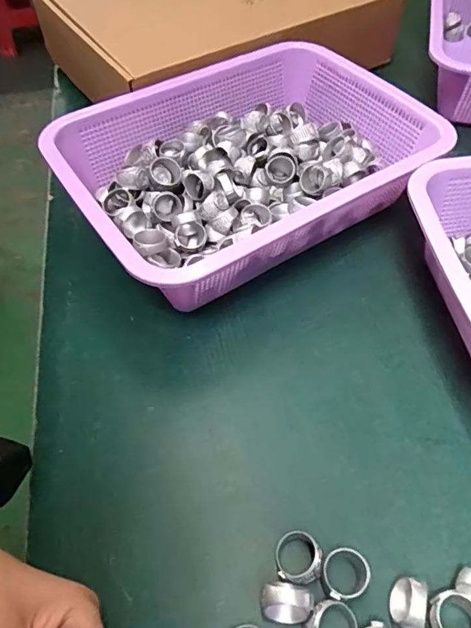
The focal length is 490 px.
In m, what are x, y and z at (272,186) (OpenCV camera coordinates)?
(0.033, -0.115, 0.438)

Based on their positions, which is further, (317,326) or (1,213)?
(1,213)

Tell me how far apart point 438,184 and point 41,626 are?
382 mm

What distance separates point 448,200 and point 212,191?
19.3 centimetres

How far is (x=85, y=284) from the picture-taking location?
0.41 m

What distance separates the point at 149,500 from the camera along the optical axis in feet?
1.02

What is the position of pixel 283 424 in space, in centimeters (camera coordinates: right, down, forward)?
(3.3, 7.6, 33.9)

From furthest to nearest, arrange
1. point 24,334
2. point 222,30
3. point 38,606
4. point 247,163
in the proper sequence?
point 24,334, point 222,30, point 247,163, point 38,606

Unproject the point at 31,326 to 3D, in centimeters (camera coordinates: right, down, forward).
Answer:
(-55.4, 3.3, 132.9)

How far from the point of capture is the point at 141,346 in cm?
37.7

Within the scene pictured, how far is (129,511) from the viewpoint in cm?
30.6

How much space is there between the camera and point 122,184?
0.40 m

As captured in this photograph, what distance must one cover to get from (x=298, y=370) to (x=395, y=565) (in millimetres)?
139

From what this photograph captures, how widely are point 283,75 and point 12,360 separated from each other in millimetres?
1126

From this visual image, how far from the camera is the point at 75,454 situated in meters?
0.33

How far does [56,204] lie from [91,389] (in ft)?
0.65

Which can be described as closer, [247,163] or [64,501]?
[64,501]

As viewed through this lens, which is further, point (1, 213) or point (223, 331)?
point (1, 213)

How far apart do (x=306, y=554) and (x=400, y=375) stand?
0.484 ft

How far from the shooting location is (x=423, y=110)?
0.43 metres

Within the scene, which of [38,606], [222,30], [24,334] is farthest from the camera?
[24,334]

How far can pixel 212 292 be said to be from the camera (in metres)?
0.38

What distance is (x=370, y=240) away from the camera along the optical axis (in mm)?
448
